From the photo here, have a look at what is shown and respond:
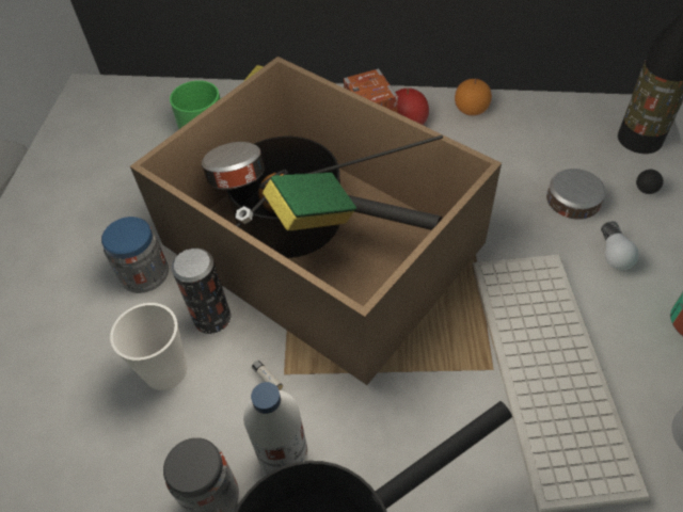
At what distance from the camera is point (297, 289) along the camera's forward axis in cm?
80.3

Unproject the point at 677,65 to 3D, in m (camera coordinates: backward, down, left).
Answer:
(-0.963, -0.282, -0.497)

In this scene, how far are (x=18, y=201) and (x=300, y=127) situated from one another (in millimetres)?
483

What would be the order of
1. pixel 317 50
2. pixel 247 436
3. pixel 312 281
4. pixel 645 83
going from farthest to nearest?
1. pixel 317 50
2. pixel 645 83
3. pixel 247 436
4. pixel 312 281

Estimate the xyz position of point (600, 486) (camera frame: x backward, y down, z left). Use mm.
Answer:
(-754, 267, -299)

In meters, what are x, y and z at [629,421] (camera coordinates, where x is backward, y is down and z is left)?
(-0.818, 0.208, -0.361)

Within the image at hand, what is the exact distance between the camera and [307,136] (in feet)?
3.627

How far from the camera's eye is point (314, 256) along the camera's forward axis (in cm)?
99.7

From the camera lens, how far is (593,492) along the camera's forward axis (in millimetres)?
751

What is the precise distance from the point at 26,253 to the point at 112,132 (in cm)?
28.4

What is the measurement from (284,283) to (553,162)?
0.548 meters

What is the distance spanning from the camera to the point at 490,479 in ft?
2.568

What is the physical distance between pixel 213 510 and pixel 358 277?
38.3 cm

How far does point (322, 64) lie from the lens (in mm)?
1360

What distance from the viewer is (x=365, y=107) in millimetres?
959

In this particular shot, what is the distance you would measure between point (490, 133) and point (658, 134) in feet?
0.894

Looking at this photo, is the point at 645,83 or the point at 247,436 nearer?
the point at 247,436

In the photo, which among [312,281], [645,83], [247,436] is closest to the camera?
[312,281]

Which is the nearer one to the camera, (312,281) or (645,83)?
(312,281)

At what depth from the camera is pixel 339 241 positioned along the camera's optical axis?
1.012 metres

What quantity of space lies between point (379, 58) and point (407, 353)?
2.275 ft

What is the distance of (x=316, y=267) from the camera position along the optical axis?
3.230 ft
